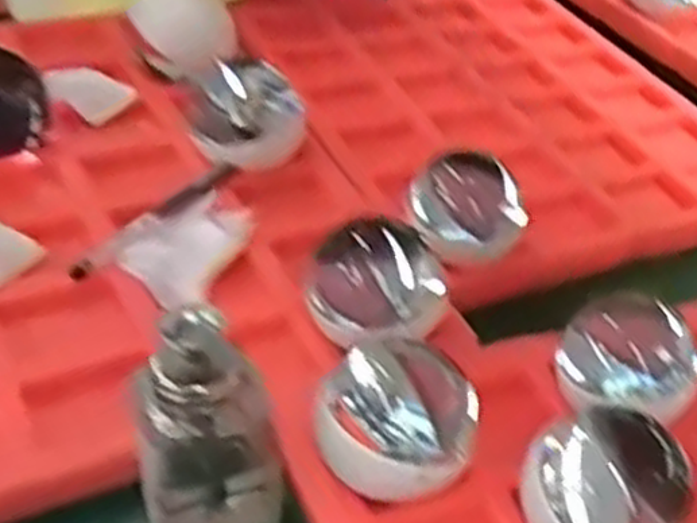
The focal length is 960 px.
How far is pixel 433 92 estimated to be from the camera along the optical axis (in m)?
0.858

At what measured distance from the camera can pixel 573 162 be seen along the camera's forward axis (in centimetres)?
75.9

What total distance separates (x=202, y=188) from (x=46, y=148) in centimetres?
11.2

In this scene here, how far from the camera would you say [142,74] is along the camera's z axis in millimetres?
824

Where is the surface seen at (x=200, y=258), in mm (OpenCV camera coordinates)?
(-89, -1, 620)

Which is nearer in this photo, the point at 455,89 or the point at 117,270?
the point at 117,270

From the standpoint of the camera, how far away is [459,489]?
454mm

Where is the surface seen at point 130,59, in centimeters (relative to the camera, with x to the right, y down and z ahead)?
(-16.5, -15.5, 80.9)

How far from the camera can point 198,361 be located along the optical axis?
1.380ft

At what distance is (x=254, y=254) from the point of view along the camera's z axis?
620 millimetres

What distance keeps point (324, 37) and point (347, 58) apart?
3.3 cm

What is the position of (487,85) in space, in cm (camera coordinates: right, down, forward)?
(12.5, -15.5, 85.8)

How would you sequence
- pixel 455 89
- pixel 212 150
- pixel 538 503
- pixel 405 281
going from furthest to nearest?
pixel 455 89
pixel 212 150
pixel 405 281
pixel 538 503

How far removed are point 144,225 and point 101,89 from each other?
210 millimetres

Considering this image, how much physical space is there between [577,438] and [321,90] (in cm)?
51.1

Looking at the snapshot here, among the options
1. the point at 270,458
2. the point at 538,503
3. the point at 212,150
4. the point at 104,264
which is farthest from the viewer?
the point at 212,150

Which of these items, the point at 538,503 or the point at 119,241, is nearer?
the point at 538,503

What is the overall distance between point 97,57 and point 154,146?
0.440 feet

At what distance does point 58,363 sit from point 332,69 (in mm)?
436

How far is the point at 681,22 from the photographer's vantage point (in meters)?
0.954

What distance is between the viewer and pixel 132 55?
2.645 feet

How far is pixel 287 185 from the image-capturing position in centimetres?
68.9

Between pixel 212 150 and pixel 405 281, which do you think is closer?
pixel 405 281
